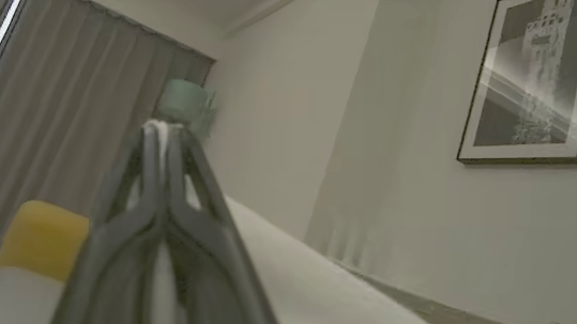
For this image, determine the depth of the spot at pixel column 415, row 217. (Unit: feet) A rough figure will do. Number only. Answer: 6
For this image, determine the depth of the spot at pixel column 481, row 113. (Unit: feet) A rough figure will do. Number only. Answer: 6
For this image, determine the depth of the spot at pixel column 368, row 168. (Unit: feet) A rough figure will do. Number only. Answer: 7
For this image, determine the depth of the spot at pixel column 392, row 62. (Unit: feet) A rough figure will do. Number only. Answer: 7
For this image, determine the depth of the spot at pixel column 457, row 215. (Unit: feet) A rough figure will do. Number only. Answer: 6
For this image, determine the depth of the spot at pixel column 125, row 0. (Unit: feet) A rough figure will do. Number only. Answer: 11
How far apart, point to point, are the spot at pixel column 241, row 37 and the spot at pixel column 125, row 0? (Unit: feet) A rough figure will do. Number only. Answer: 3
